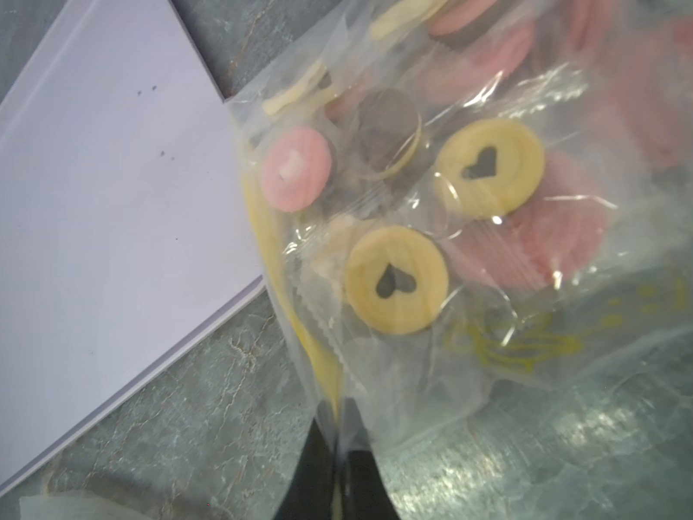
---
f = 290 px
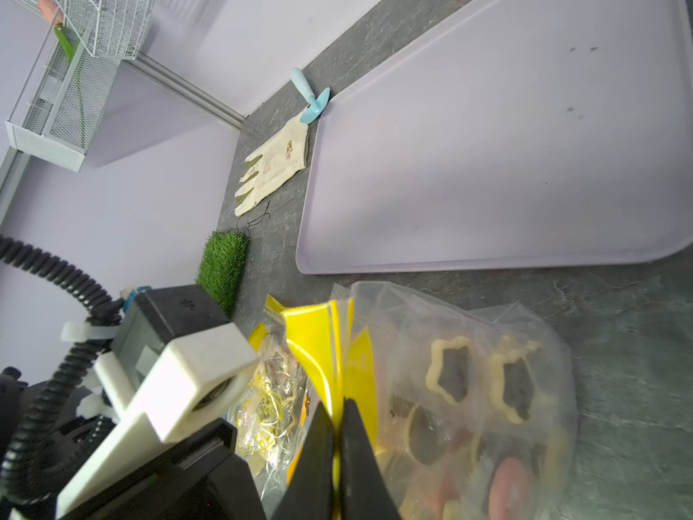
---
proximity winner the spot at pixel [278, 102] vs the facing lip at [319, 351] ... The facing lip at [319, 351]
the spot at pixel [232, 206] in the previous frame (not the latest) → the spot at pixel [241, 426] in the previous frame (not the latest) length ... 11.8cm
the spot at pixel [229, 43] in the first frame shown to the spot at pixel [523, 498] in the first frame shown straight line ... 26.1cm
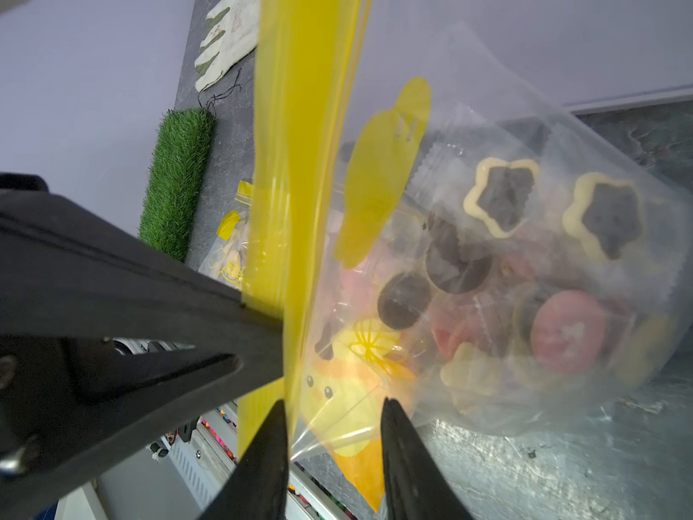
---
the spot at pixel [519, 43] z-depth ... 19.9cm
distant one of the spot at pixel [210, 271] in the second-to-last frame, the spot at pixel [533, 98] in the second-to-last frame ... The spot at pixel [210, 271] in the second-to-last frame
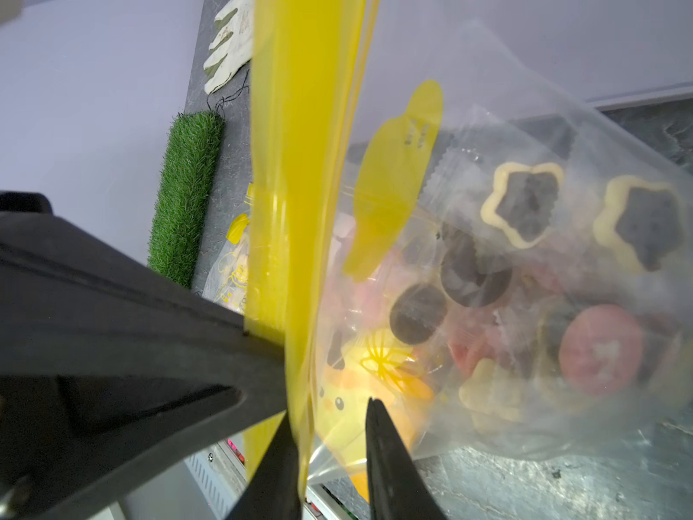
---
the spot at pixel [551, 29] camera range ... 18.4cm
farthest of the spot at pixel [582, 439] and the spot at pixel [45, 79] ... The spot at pixel [45, 79]
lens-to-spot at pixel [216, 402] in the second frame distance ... 9.1cm
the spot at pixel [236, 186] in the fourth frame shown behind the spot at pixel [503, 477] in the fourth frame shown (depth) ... 24.1cm
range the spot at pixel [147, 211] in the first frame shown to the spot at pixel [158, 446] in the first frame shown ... 14.3cm
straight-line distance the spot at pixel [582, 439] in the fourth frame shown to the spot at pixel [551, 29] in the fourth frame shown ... 22.1cm
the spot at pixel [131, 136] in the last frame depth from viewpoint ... 58.0cm
